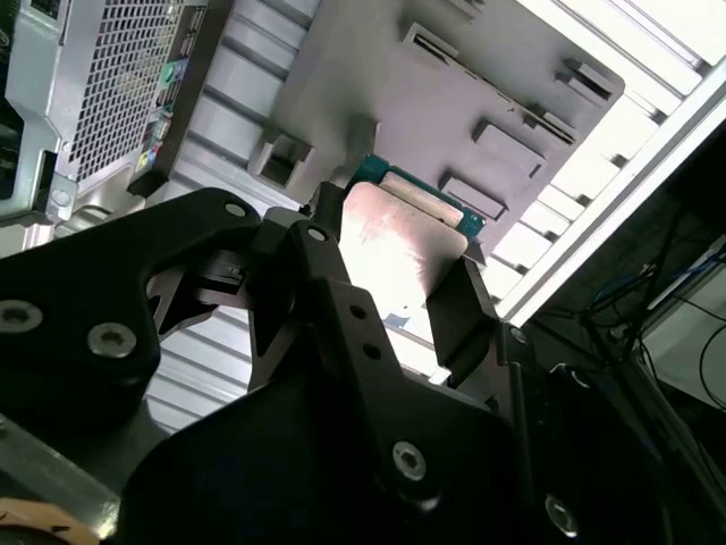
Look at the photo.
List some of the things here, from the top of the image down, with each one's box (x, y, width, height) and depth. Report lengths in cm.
silver metal computer case: [0, 0, 230, 225]; 21.6 cm
black cable: [621, 207, 63, 153]; 113.9 cm
black cable: [586, 268, 67, 44]; 128.0 cm
black cable: [541, 308, 39, 11]; 135.7 cm
black cable: [580, 313, 37, 53]; 117.4 cm

